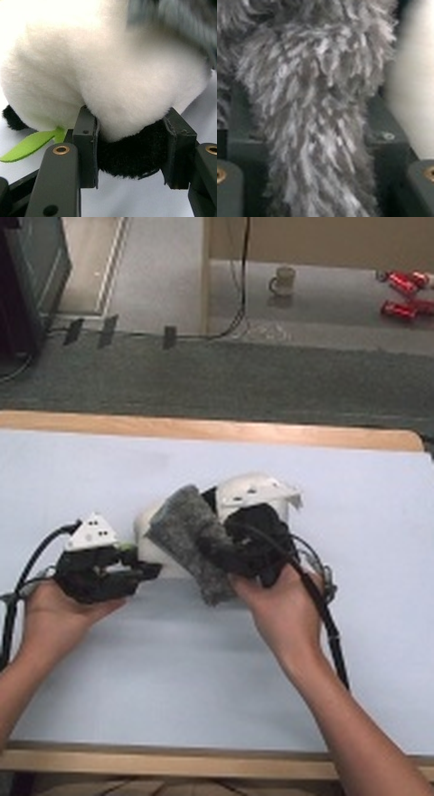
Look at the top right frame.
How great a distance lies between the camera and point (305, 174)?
0.252 feet

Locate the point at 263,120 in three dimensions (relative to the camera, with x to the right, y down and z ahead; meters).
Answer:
(-0.012, 0.002, 0.082)

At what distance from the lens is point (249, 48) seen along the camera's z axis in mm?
89

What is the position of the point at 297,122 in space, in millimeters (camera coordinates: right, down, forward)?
(-5, 2, 79)

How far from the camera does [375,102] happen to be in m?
0.094

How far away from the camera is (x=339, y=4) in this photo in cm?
8.2

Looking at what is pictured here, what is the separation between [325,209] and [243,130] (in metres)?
0.021

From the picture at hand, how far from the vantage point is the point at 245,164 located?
0.080 meters

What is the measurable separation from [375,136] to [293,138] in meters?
0.015

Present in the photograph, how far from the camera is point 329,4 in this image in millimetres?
82

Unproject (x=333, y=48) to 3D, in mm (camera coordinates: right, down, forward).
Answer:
(1, -11, 81)

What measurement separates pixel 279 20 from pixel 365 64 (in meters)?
0.019

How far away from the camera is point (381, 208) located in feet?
0.270

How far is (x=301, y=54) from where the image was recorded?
0.268 feet

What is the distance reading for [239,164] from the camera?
0.079m

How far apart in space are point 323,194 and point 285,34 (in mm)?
31
